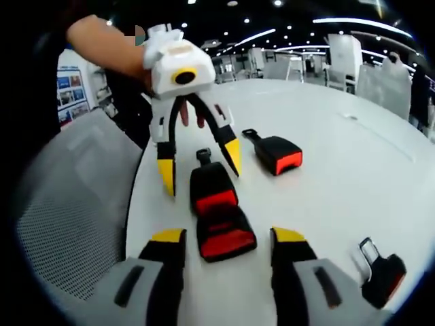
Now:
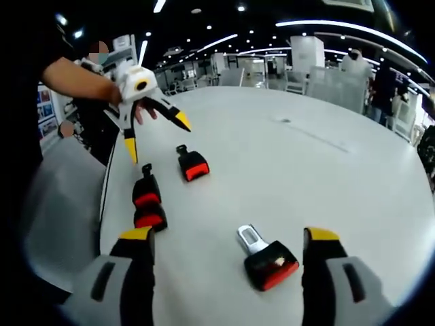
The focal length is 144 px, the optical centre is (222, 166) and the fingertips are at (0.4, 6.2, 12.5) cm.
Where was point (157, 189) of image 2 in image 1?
[231, 183]
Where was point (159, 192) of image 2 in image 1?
[234, 188]
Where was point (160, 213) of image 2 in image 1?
[242, 218]
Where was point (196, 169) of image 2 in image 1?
[289, 159]
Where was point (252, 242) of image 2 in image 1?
[373, 258]
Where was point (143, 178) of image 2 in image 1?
[201, 168]
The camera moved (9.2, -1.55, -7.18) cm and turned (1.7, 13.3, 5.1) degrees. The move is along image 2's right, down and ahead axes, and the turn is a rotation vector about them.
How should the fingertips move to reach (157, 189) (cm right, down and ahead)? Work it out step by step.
Match in image 1: (231, 183)
Lens distortion: too large to triangulate
Depth ~ 23.7 cm
Right of the camera ~ -11.6 cm
Down from the camera ~ 4.3 cm
Offset = (right, down, depth) - fingertips = (-11.6, 4.3, 23.7) - (0.4, 6.2, 12.5) = (-12.0, -1.9, 11.2) cm
Between the fingers? no
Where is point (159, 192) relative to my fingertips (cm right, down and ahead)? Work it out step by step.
Match in image 1: (234, 188)
Lens distortion: too large to triangulate
Depth ~ 24.5 cm
Right of the camera ~ -11.6 cm
Down from the camera ~ 4.9 cm
Offset = (right, down, depth) - fingertips = (-11.6, 4.9, 24.5) - (0.4, 6.2, 12.5) = (-12.0, -1.3, 12.0) cm
Between the fingers? no
